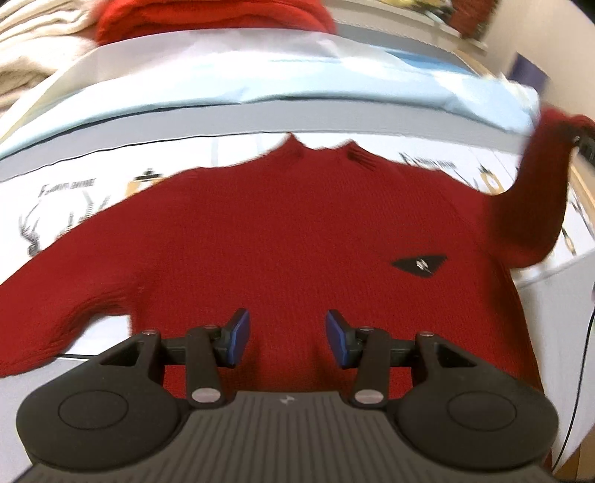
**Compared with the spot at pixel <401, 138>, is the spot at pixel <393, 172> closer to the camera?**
Yes.

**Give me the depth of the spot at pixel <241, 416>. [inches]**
Approximately 2.1 in.

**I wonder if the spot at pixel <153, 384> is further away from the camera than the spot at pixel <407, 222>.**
No.

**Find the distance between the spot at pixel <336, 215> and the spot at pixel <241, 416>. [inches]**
Approximately 11.3 in.

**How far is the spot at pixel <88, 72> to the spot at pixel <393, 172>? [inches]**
Approximately 25.1 in.

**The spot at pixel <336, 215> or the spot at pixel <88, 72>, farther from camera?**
The spot at pixel <88, 72>.

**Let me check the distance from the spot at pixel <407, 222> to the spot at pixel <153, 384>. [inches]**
Approximately 13.1 in.

